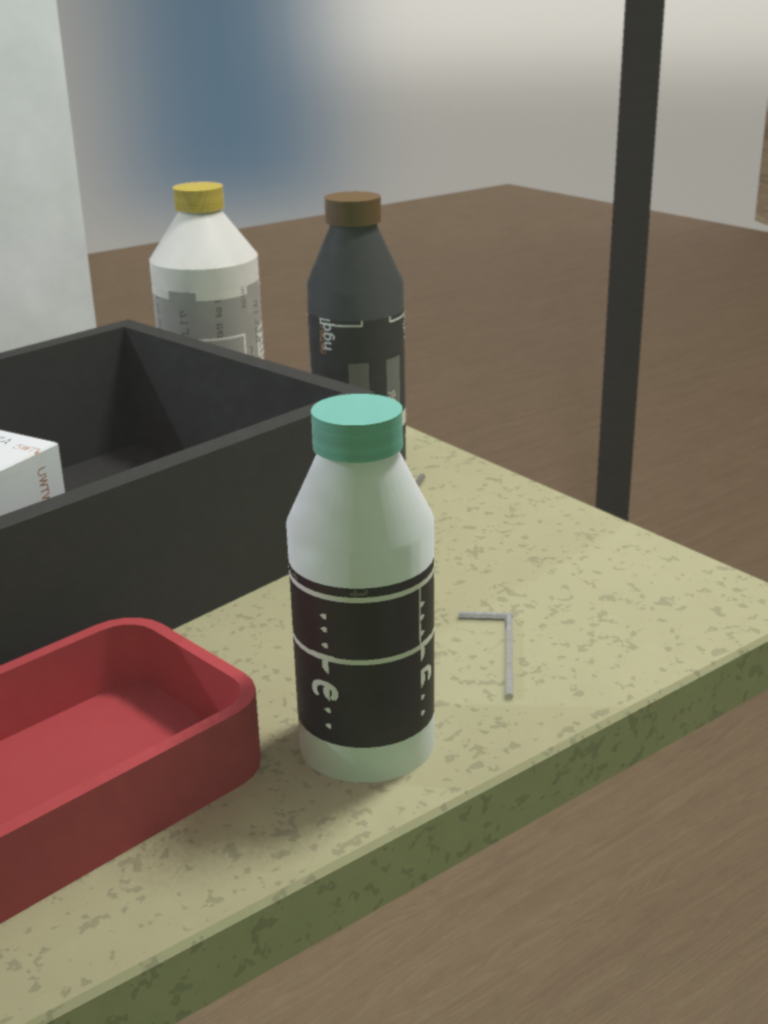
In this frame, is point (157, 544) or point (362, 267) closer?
point (157, 544)

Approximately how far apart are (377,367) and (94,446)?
0.176m

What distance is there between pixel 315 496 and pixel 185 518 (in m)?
0.136

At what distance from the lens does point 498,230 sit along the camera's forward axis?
5.604 metres

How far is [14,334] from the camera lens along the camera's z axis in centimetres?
108.0

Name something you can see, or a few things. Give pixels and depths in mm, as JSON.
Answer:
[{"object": "bottle", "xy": [362, 597], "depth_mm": 401}]

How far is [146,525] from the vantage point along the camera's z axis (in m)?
0.506

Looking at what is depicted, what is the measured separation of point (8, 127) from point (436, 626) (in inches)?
27.53

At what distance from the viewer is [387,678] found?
0.416 meters

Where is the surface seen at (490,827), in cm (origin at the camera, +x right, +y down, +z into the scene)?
(3.8, 11.4, 43.9)

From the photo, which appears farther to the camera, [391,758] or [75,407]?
[75,407]

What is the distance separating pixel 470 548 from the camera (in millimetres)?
599

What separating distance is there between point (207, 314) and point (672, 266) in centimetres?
445.5

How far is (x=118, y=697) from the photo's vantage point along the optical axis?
1.574 ft

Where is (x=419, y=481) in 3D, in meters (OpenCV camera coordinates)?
(0.019, -0.017, 0.668)

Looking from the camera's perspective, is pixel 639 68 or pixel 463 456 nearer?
pixel 463 456

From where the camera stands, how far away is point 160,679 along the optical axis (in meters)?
0.482

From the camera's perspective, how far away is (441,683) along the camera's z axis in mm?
490
